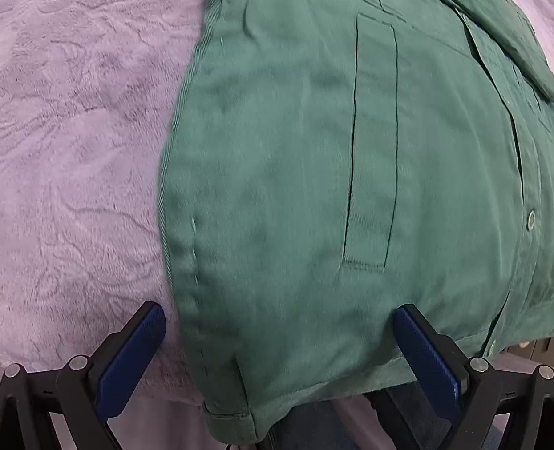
need distance the purple fleece blanket at pixel 45,136 to the green button-up shirt at pixel 365,136 approximately 6.5 inches
Distance of the green button-up shirt at pixel 365,136 from the lens? approximately 5.1 inches
is the spot at pixel 272,319 further away than 3 inches from cam yep
What's the length of the vector from the spot at pixel 227,340 to the spot at pixel 445,92? approximately 7.6 inches
how far between the spot at pixel 101,42 and the spot at pixel 217,27 approximately 2.6 inches
